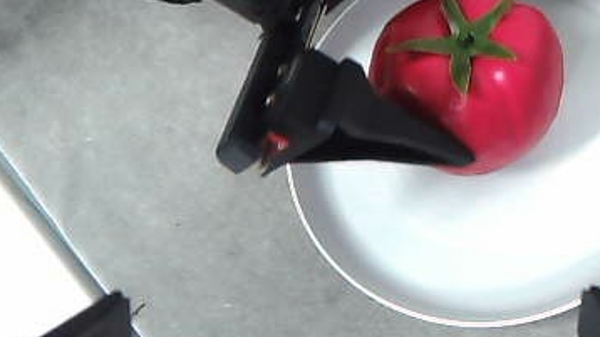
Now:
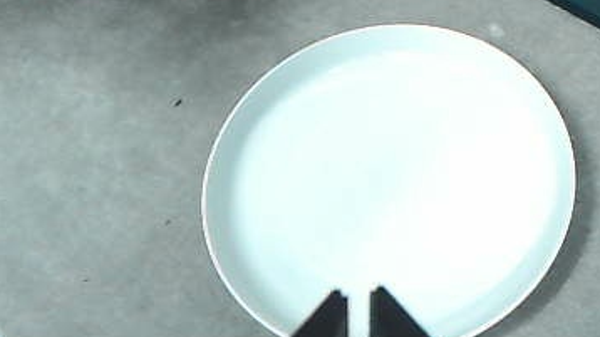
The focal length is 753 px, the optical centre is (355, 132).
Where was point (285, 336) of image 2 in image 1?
[375, 293]
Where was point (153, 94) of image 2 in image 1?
[235, 27]
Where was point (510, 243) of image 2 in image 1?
out of view
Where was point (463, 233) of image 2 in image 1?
[568, 184]
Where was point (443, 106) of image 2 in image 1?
hidden
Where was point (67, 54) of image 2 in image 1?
out of view
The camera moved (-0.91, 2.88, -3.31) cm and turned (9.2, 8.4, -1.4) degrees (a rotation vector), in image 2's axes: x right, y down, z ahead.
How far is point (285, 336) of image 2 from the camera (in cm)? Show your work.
In image 1: (375, 293)
Lens distortion: small
With the camera's turn undone = (375, 293) rotated by (-9.2, -8.4, 1.4) degrees = (256, 426)
Disparity in y = 426 - 336 = 90 px
Pixels from centre = 426 - 132 = 294 px
Depth = (focal length * move down - pixels from centre * move ahead) / disparity = (753 * 2.88 - 294 * (-3.31)) / 90 = (2168.64 - (-973.14)) / 90 = 3141.78 / 90 = 34.9 cm
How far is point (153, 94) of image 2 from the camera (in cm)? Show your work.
In image 1: (235, 27)
Lens distortion: small
With the camera's turn undone = (235, 27) rotated by (-9.2, -8.4, 1.4) degrees = (121, 143)
Disparity in y = 143 - 94 = 49 px
Pixels from centre = 143 - 132 = 11 px
Depth = (focal length * move down - pixels from centre * move ahead) / disparity = (753 * 2.88 - 11 * (-3.31)) / 49 = (2168.64 - (-36.41)) / 49 = 2205.05 / 49 = 45.0 cm
